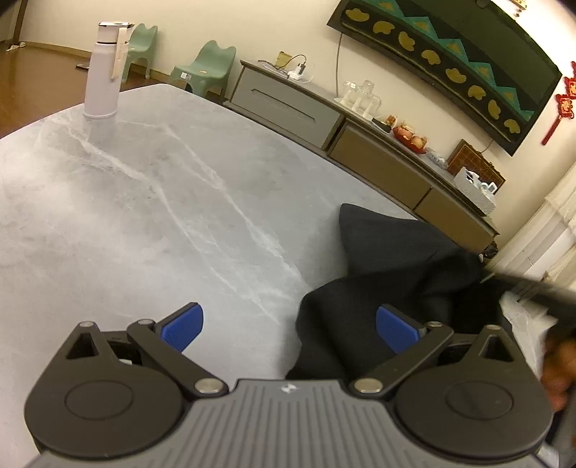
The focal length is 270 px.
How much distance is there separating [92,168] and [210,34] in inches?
69.93

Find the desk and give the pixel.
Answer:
(143, 202)

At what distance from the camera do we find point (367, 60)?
49.18 inches

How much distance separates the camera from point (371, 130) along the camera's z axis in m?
1.20

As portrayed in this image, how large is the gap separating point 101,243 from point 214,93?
5.429 feet

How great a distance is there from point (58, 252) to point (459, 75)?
1732 mm

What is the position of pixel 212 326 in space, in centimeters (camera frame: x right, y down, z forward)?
(-5.8, 6.2, 19.3)

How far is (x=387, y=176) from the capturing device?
1.28 m

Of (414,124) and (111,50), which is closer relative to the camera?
(111,50)

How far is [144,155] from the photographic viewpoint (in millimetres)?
296

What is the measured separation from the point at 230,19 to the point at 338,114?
1041 millimetres

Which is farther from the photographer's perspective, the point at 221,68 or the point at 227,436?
the point at 221,68

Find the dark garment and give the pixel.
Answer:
[389, 281]

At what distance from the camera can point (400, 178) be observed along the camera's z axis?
4.159 ft

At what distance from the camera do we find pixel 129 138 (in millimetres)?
309

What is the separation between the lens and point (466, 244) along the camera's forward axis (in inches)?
52.10

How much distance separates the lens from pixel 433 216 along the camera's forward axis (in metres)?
1.31

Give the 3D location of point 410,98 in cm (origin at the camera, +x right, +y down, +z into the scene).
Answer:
(72.6, -87.7, 130.7)

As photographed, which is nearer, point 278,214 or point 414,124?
point 278,214
